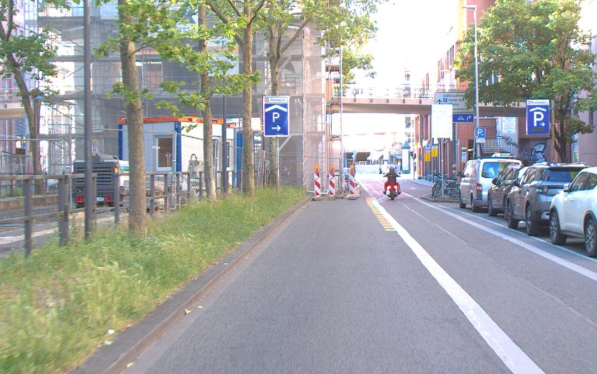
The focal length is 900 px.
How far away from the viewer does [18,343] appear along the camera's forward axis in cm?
651

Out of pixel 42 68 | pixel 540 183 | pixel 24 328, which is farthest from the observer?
pixel 42 68

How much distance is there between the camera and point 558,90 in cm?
4004

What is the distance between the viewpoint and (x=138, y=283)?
29.1ft

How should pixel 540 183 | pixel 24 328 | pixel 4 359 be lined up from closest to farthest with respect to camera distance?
pixel 4 359 < pixel 24 328 < pixel 540 183

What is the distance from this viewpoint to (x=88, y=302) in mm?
8434

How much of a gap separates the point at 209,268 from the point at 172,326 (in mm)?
4190

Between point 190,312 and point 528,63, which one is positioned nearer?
point 190,312

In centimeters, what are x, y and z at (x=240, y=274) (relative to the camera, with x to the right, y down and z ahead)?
(-84, 121, 1318)

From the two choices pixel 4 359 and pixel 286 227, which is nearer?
pixel 4 359

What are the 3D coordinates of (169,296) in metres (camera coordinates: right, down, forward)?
(-1.42, 1.15, 10.06)

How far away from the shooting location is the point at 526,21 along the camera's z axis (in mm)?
41984

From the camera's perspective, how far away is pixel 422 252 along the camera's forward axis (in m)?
16.5

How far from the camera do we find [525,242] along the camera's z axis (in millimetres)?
18959

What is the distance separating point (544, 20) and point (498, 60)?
2915 mm

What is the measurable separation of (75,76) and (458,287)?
155ft

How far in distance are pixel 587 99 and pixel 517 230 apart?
798 inches

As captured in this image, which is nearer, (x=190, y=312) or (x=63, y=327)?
(x=63, y=327)

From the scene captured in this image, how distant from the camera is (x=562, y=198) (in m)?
18.1

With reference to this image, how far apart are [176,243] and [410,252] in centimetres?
509

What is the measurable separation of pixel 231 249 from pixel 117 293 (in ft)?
21.7

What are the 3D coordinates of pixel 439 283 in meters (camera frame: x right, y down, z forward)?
(1.92, 1.25, 12.21)

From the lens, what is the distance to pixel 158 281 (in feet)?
34.5
